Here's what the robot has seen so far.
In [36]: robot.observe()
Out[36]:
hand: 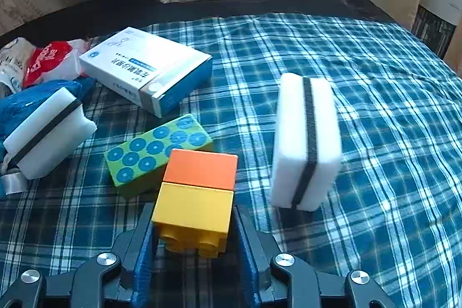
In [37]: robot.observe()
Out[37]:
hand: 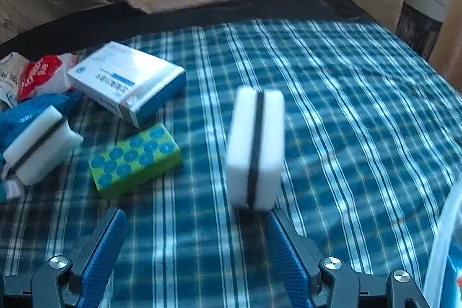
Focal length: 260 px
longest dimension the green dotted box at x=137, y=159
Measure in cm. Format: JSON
{"result_cm": 6.0}
